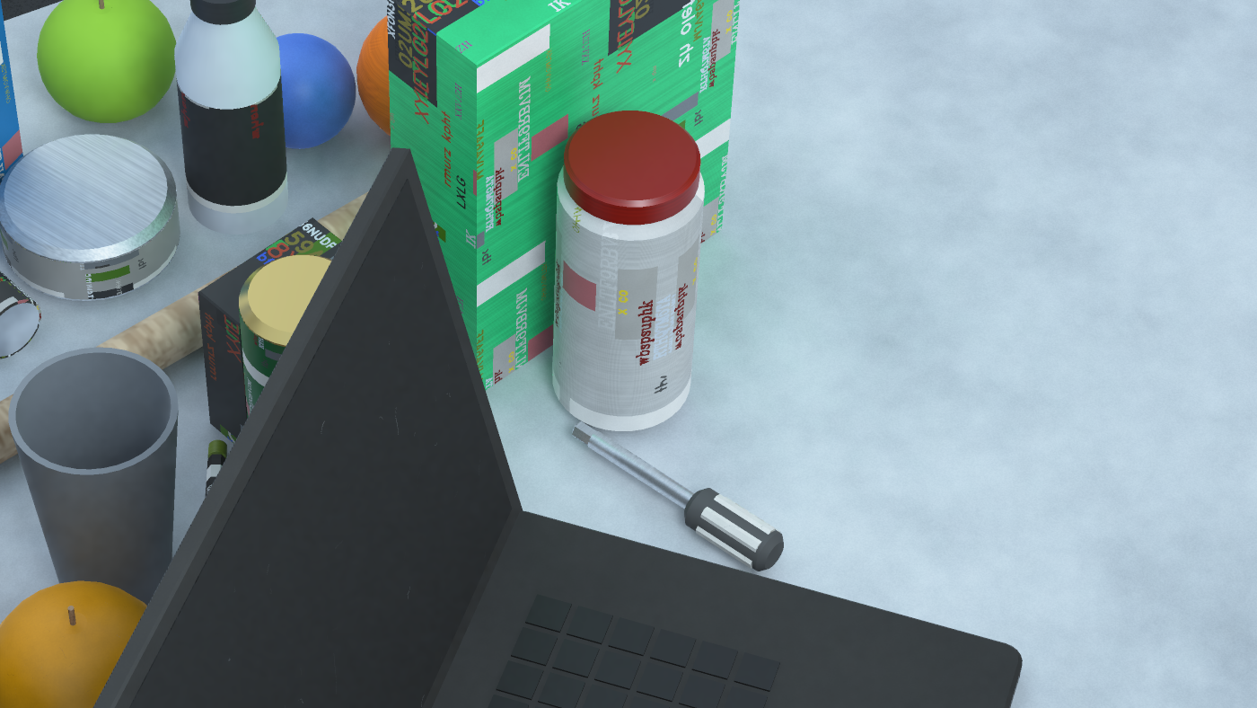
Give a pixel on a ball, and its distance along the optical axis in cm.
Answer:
(313, 90), 160.2 cm

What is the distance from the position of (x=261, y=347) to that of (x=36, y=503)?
117 millimetres

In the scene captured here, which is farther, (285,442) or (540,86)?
(540,86)

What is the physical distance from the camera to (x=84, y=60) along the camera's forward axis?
1603mm

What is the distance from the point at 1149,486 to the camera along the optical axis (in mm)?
1515

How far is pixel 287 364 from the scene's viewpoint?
4.109 ft

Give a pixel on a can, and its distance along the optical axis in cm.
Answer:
(89, 217), 155.7 cm

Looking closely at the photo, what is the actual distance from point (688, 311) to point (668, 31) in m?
0.125

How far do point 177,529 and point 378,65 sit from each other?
0.265 meters

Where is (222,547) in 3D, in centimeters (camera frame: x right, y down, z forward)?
(-14.9, 7.1, 120.8)

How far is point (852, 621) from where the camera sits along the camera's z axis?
144.2 cm

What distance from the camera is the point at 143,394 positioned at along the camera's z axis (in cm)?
140.9

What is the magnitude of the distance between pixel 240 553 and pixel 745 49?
0.569 metres

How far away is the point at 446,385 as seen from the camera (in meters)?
1.387

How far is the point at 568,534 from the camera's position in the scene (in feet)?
4.820

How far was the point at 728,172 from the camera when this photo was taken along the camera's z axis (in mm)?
1641

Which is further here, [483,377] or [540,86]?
[483,377]

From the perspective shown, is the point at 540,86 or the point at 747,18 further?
the point at 747,18

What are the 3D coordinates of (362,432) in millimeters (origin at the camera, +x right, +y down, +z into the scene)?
(-106, 31, 1313)
